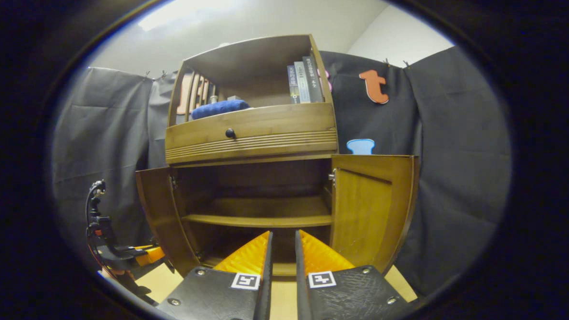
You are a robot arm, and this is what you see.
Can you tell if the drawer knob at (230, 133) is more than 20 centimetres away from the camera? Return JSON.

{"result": true}

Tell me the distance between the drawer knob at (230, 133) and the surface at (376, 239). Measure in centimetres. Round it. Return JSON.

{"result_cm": 42}

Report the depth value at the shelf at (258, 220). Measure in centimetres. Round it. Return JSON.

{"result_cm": 44}

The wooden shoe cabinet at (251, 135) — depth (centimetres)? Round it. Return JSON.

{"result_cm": 41}

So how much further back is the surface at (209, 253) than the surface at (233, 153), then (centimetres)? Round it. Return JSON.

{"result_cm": 10}

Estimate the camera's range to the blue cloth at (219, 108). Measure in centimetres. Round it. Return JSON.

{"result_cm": 44}

